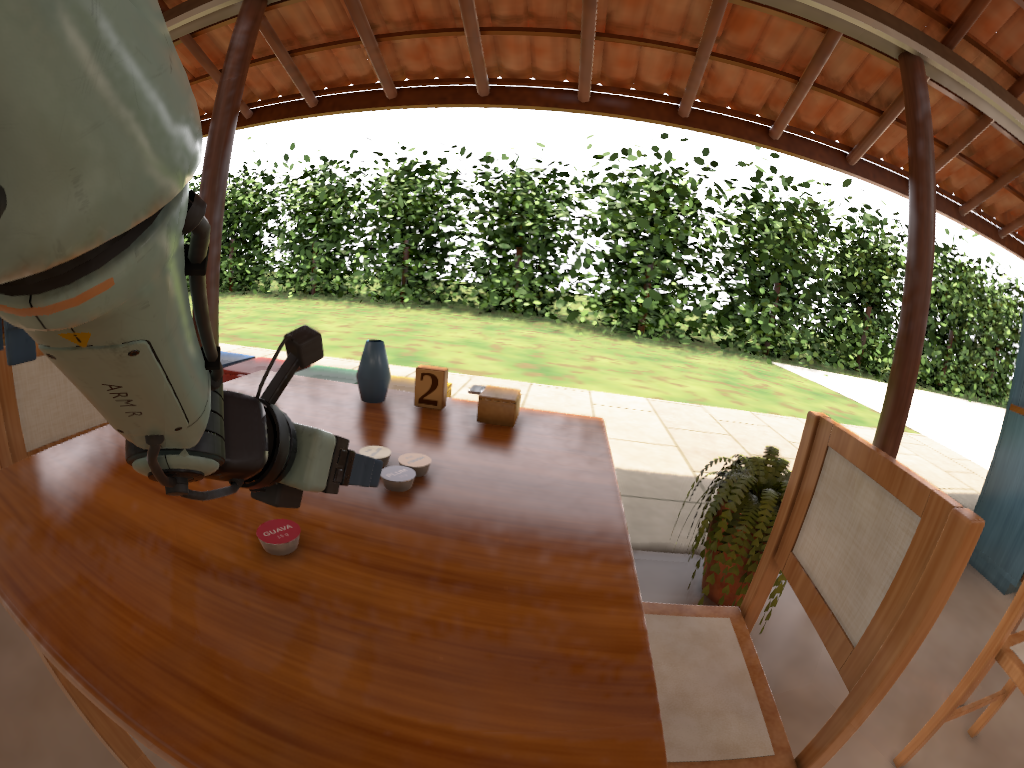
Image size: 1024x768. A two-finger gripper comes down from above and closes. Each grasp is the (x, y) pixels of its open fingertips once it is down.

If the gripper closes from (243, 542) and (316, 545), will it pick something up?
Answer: Yes

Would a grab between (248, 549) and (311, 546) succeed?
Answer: Yes

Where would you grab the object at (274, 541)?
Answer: [[248, 545], [311, 539]]

